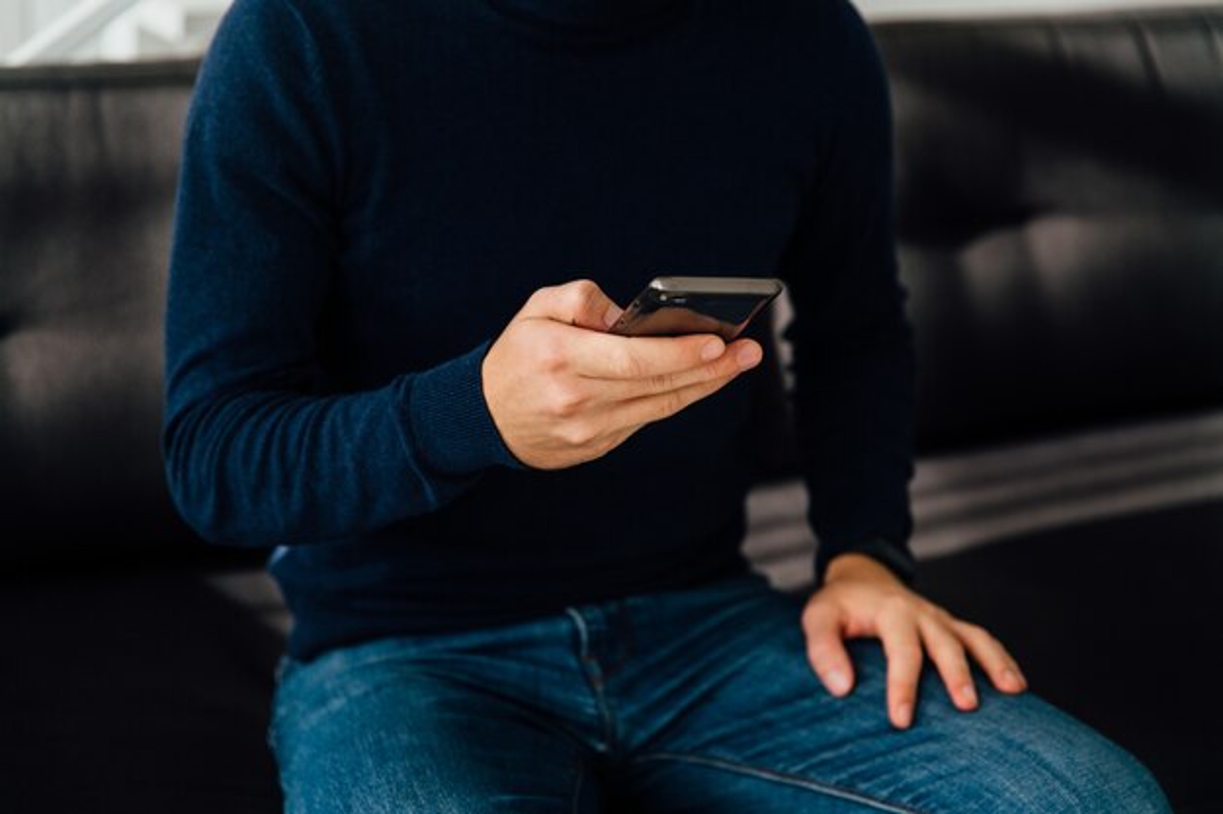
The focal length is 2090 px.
3D dist the black smartphone @ 696,305 to the sweater cuff @ 454,418 ... 16.7 centimeters.
camera-to-black smartphone @ 696,305 distance ... 108.7 centimeters.
the sweater cuff @ 454,418 depth estimate ... 116.9 centimeters.
